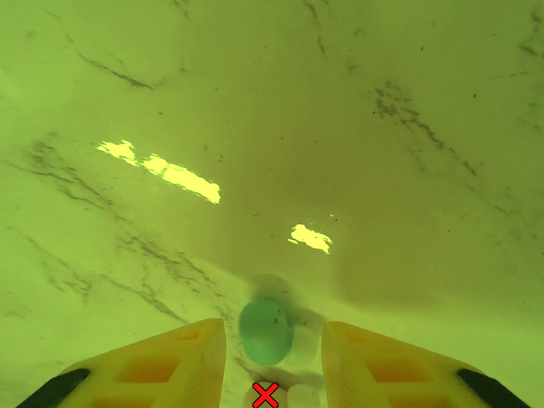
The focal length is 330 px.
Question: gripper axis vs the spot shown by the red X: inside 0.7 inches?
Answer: no

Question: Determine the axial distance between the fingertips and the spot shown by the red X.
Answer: about 0.3 inches

